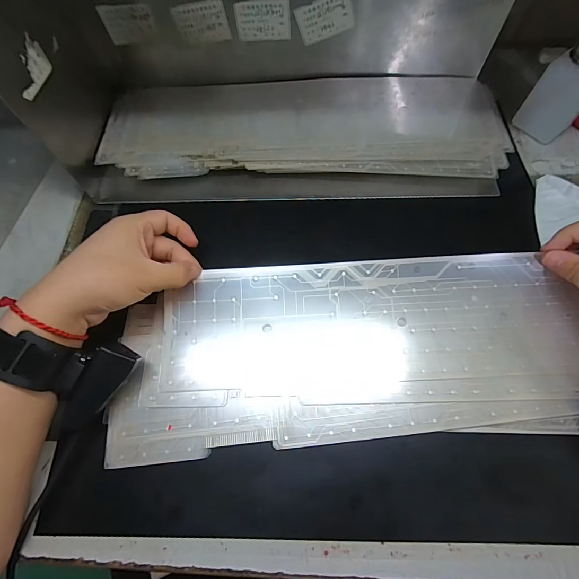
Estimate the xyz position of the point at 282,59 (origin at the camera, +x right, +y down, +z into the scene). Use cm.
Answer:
(-0.9, -28.5, 41.3)

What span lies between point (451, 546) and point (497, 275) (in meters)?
0.226

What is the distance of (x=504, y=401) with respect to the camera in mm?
281

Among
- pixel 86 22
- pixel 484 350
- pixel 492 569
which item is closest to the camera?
pixel 492 569

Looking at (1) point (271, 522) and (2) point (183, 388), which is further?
(2) point (183, 388)

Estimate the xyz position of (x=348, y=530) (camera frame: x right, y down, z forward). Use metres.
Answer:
(0.044, 0.180, 0.249)

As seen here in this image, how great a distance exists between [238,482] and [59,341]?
17.9 centimetres

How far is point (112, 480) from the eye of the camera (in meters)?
0.271

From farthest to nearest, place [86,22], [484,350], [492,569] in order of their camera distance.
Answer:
1. [86,22]
2. [484,350]
3. [492,569]

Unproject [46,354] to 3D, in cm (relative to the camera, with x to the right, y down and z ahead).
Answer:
(-17.6, 4.7, 24.1)

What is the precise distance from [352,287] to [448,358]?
10.5 cm

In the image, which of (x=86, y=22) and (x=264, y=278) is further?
(x=86, y=22)

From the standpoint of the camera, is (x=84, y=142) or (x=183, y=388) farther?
(x=84, y=142)

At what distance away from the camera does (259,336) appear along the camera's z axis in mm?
309

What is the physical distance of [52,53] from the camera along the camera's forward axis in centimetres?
33.4

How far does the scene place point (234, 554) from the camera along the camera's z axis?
25.0 cm

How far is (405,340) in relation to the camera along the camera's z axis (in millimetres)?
303

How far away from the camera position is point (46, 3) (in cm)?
32.8

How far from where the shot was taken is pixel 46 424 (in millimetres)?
264

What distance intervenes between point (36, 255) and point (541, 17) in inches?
29.86

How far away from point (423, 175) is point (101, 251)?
334 millimetres

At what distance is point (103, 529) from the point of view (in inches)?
10.20

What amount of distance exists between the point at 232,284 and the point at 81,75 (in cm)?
30.5
